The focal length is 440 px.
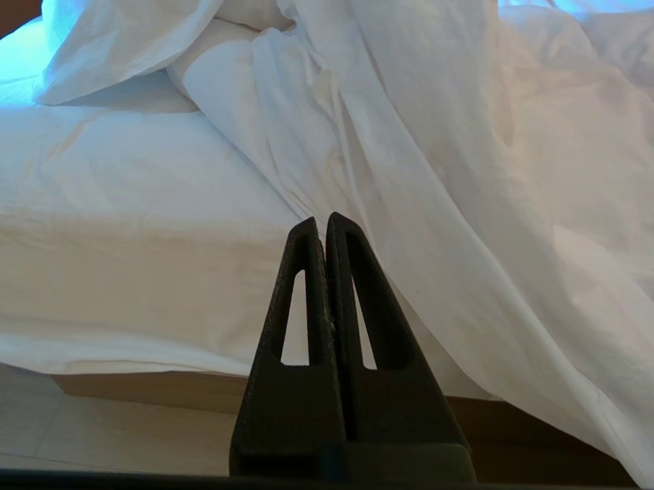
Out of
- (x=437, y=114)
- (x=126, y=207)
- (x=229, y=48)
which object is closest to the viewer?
(x=437, y=114)

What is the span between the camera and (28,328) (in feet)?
1.830

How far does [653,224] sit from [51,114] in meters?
0.658

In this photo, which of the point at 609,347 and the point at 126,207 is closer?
the point at 609,347

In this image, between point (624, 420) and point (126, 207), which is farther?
point (126, 207)

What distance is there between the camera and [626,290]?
1.159 feet

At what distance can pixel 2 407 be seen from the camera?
800mm

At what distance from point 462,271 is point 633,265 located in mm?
181

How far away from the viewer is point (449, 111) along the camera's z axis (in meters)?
0.278

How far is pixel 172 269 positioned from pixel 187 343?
0.425 feet

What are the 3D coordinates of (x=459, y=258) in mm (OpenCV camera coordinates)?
(86, 9, 297)

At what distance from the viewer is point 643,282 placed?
1.224ft

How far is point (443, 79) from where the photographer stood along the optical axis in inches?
11.03

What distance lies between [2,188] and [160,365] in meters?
0.279

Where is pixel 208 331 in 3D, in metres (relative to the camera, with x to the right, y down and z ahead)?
(-0.147, 0.106, 0.533)

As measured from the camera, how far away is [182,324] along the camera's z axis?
530mm

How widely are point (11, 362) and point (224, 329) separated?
31.3 centimetres

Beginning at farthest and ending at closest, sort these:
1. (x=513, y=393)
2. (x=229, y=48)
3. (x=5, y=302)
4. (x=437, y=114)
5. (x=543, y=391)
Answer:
(x=5, y=302) > (x=229, y=48) > (x=513, y=393) > (x=543, y=391) > (x=437, y=114)

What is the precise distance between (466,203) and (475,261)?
0.123 ft

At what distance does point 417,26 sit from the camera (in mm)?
296

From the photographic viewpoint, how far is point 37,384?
0.832m

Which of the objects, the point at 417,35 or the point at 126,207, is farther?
the point at 126,207

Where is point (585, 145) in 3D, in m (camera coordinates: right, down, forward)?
(0.235, -0.091, 0.425)
